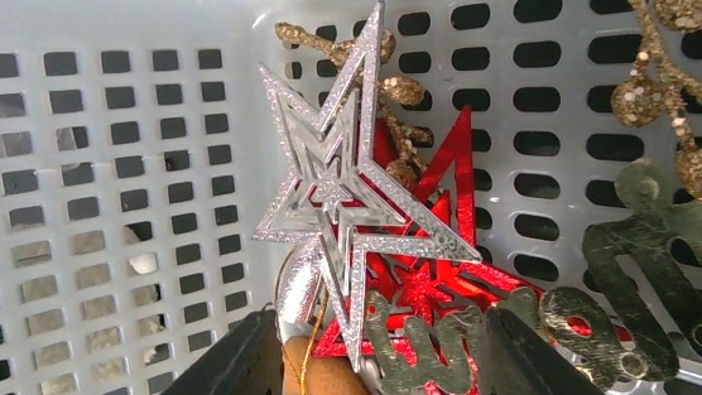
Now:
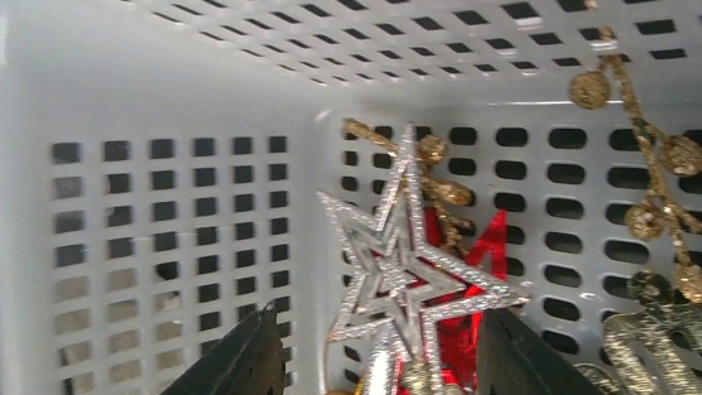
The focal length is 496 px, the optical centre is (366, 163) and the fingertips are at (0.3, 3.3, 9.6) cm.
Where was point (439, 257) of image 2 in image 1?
[381, 179]
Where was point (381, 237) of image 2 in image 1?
[323, 140]
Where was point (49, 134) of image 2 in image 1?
out of view
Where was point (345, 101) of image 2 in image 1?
[279, 1]
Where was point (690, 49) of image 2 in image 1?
out of view
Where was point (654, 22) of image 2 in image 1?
out of view
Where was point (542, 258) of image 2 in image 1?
[512, 165]
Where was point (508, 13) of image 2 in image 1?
out of view
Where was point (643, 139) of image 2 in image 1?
out of view
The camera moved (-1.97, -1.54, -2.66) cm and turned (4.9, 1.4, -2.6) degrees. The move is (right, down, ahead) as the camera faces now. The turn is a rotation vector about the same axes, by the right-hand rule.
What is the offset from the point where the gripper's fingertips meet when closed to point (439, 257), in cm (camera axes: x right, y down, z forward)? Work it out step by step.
Same point in image 1: (381, 179)
Lens distortion: small
With the camera's turn undone = (381, 179) rotated by (-4.9, -1.4, 2.6) degrees = (367, 222)
Parallax in x = 367 - 439 = -72 px
Pixels from centre = 367 - 366 = 1 px
Depth = (focal length * move right - pixels from centre * move ahead) / parallax = (496 * (-1.97) - 1 * (-2.66)) / (-72) = (-977.12 - (-2.66)) / (-72) = -974.46 / (-72) = 13.5 cm
Right of the camera = (x - centre x) * depth / focal length = (439 - 366) * 13.5 / 496 = 2.0 cm
Down from the camera = (y - centre y) * depth / focal length = (257 - 163) * 13.5 / 496 = 2.6 cm
Offset = (right, down, depth) - fingertips = (2.0, 2.6, 13.5) - (0.3, 3.3, 9.6) = (1.7, -0.7, 3.9) cm
Is that point where the fingertips would close? no
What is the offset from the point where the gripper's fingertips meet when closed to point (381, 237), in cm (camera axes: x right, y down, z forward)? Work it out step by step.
Same point in image 1: (323, 140)
Lens distortion: small
With the camera's turn undone = (323, 140) rotated by (-4.9, -1.4, 2.6) degrees = (311, 180)
Parallax in x = 311 - 381 = -70 px
Pixels from centre = 311 - 366 = -55 px
Depth = (focal length * move right - pixels from centre * move ahead) / parallax = (496 * (-1.97) - (-55) * (-2.66)) / (-70) = (-977.12 - 146.3) / (-70) = -1123.42 / (-70) = 16.0 cm
Right of the camera = (x - centre x) * depth / focal length = (381 - 366) * 16.0 / 496 = 0.5 cm
Down from the camera = (y - centre y) * depth / focal length = (237 - 163) * 16.0 / 496 = 2.4 cm
Offset = (right, down, depth) - fingertips = (0.5, 2.4, 16.0) - (0.3, 3.3, 9.6) = (0.2, -0.9, 6.4) cm
Is that point where the fingertips would close? no
